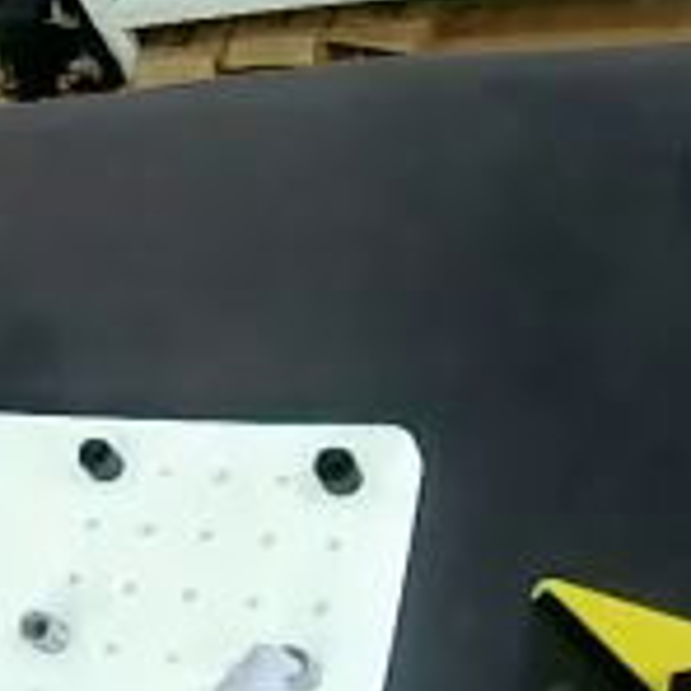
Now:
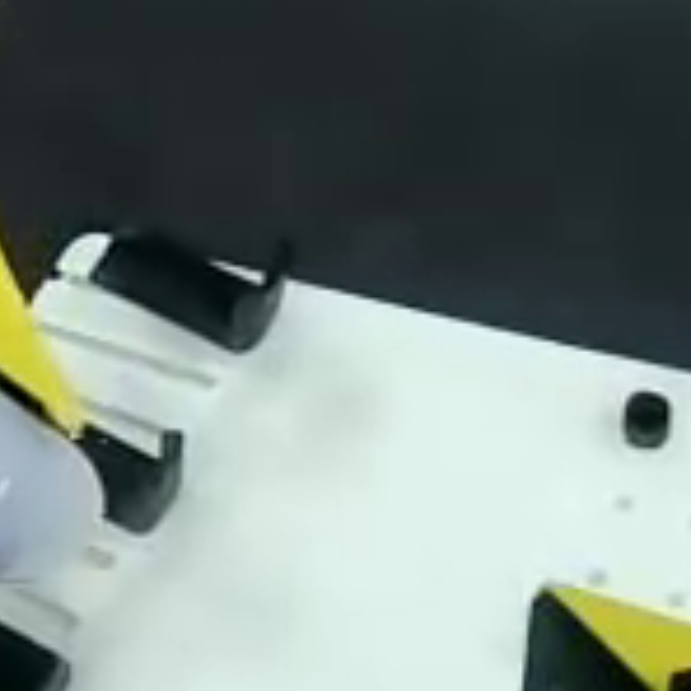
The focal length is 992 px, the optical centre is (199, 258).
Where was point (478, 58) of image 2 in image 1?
[29, 204]
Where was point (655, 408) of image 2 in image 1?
[102, 449]
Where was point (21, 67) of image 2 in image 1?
out of view
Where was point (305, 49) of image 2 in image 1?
out of view
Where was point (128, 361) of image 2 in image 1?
out of view
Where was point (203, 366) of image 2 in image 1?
out of view
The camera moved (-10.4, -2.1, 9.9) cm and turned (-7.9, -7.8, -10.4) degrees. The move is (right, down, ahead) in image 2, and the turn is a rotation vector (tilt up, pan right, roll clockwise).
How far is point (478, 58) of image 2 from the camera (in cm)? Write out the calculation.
Same point in image 1: (29, 204)
Lens distortion: too large to triangulate
Depth ≈ 33.6 cm
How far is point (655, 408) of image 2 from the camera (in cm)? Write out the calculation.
Same point in image 1: (102, 449)
Lens distortion: too large to triangulate
Depth ≈ 21.8 cm
